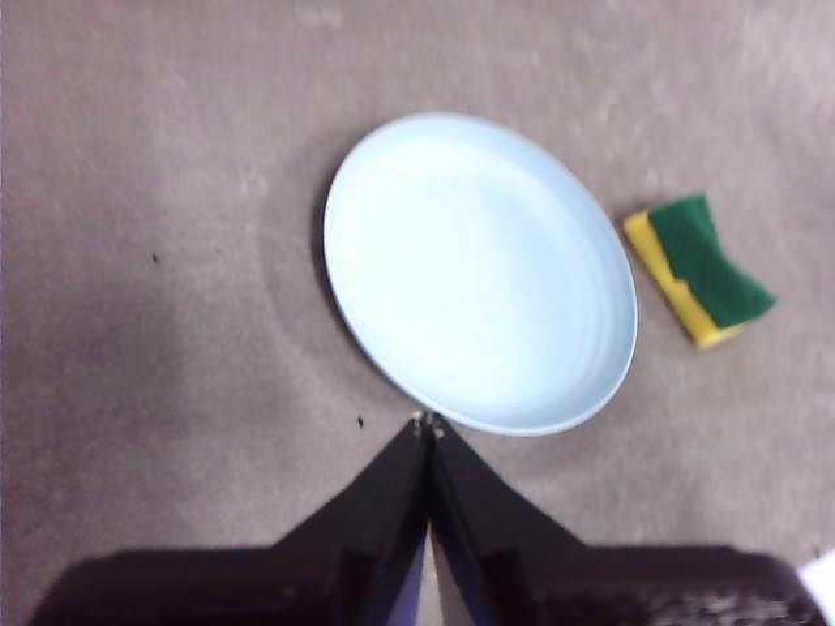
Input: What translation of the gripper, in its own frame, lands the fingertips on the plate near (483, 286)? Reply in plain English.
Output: Move the gripper 3.3 cm right, 3.8 cm down and 23.5 cm forward.
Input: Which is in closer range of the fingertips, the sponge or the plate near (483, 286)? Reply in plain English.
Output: Looks like the plate.
